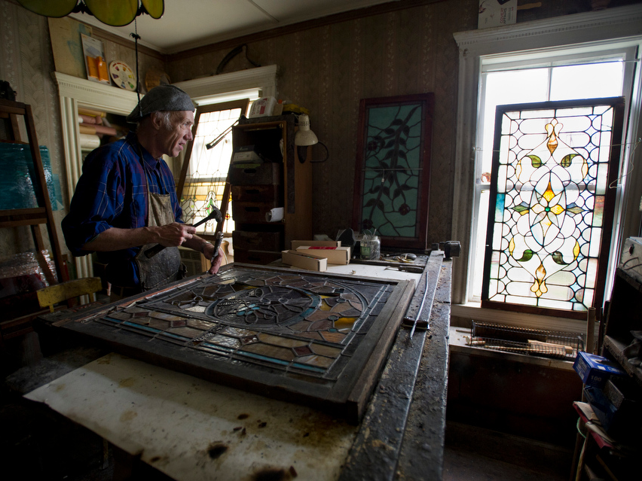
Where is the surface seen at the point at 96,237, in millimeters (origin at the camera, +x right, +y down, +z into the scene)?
(-979, -14, 1439)

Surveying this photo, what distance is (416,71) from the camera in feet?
10.1

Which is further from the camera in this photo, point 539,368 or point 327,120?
point 327,120

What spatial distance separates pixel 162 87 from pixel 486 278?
9.20 feet

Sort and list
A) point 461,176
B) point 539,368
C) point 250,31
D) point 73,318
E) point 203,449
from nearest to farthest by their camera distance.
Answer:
point 203,449 → point 73,318 → point 539,368 → point 461,176 → point 250,31

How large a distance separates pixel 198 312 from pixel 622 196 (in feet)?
10.1

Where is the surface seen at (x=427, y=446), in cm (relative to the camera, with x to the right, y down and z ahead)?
(21, 40, 66)

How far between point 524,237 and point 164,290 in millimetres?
2745

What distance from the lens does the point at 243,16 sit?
3439mm

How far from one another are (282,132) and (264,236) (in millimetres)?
961

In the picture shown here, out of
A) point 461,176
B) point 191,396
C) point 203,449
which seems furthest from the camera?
point 461,176

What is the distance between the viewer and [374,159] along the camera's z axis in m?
3.10

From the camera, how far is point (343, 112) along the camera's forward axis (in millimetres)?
3351

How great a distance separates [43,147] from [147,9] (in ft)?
7.70

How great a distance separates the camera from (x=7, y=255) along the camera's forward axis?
9.30 feet

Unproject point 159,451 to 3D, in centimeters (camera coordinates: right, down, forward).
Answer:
(-31, 41, 65)

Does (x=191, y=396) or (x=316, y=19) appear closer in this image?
(x=191, y=396)

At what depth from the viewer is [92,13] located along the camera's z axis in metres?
1.58

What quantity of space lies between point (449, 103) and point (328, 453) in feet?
9.98

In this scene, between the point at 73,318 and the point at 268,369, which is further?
the point at 73,318

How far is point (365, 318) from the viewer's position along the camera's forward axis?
1.17 metres

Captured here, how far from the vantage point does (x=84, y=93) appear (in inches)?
134

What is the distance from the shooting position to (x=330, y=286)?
1.55 metres
